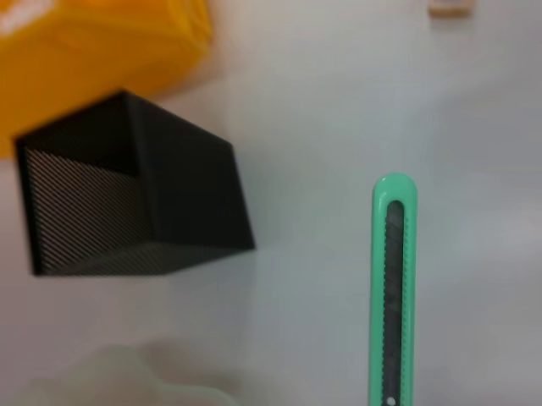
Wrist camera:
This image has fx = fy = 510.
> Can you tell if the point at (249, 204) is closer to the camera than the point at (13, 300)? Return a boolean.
true
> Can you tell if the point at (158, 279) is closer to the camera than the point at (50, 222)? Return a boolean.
false
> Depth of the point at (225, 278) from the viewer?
about 32.7 centimeters
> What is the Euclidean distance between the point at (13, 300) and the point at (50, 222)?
about 16.4 centimeters
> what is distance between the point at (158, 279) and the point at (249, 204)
about 8.2 centimeters
